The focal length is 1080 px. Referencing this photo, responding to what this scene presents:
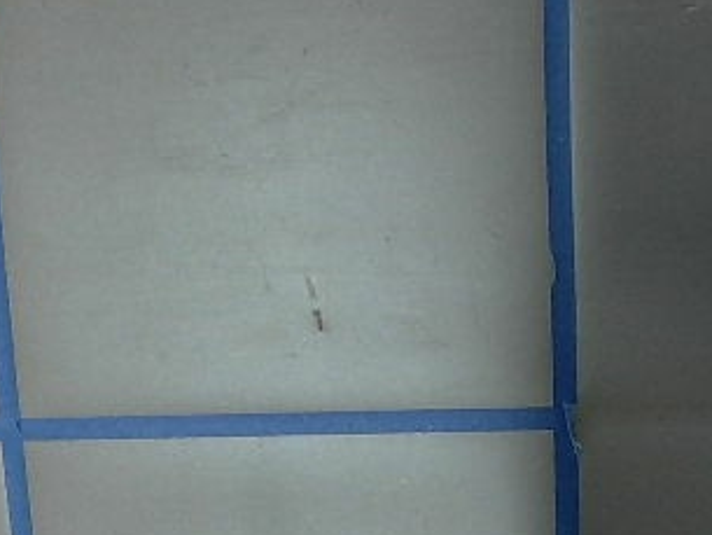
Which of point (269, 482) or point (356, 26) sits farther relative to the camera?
point (269, 482)

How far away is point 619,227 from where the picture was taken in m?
0.429

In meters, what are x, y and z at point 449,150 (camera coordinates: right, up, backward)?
(0.038, 0.047, -0.434)

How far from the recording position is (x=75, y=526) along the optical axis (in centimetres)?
48.9

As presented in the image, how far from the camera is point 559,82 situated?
16.63 inches

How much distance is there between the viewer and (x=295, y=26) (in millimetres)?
435

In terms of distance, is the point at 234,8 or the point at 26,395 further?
the point at 26,395

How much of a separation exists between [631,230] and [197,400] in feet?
0.645

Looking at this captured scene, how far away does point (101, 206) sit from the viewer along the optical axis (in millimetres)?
461

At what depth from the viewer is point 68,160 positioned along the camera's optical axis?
459mm

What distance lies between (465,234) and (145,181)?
5.32 inches

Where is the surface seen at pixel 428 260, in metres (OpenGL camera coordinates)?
(0.030, 0.003, -0.443)

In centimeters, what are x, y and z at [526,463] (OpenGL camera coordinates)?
(7.2, -8.2, -45.2)

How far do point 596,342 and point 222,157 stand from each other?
0.171 metres

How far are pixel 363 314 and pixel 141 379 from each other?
101 mm

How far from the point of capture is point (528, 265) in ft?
1.434

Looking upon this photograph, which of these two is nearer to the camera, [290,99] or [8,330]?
[290,99]

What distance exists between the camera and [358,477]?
464 mm

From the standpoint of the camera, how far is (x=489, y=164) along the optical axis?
17.02 inches

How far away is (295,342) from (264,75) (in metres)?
0.111

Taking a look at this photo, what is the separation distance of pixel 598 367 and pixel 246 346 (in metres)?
0.148
